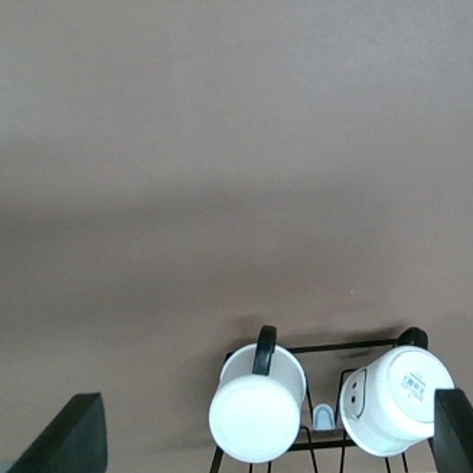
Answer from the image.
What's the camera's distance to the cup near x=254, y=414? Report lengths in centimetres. Maybe 51.3 centimetres.
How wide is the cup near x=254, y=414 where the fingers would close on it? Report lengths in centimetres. I'd put it at 8.0 centimetres.
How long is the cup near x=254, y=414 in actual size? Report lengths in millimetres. Approximately 114 millimetres.
